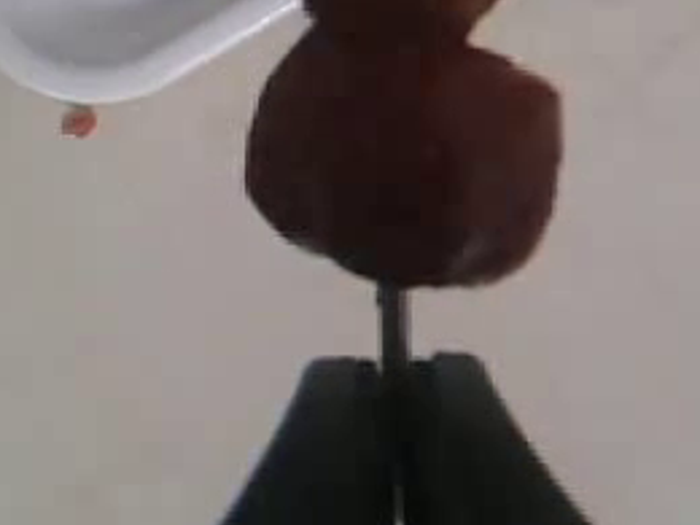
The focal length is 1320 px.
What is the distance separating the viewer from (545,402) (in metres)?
0.230

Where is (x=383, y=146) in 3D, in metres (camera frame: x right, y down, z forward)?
(0.002, -0.009, 0.098)

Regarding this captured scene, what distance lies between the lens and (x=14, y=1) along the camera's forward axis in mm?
253

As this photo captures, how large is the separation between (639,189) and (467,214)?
0.136 meters

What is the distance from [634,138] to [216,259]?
7.9 cm

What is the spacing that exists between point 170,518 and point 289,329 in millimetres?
40

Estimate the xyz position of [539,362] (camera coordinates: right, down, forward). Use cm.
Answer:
(3.2, 1.7, 23.0)

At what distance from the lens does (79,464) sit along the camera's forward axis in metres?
0.251

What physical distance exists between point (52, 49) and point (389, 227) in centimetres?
16.6

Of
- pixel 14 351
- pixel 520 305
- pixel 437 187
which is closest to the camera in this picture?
pixel 437 187

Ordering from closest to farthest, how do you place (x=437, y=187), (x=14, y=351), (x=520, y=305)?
(x=437, y=187) < (x=520, y=305) < (x=14, y=351)

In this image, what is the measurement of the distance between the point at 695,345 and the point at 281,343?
72 mm

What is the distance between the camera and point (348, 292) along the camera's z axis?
239 mm

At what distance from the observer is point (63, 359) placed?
253mm

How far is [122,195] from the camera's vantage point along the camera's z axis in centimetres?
25.1

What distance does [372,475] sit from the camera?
3.85 inches

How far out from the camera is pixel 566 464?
0.229 m

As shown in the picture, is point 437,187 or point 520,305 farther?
point 520,305

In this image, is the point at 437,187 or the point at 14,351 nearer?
the point at 437,187

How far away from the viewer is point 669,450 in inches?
8.85

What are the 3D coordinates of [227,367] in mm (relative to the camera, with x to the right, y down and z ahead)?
(-22, 19, 245)

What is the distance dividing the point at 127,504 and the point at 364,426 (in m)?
0.154
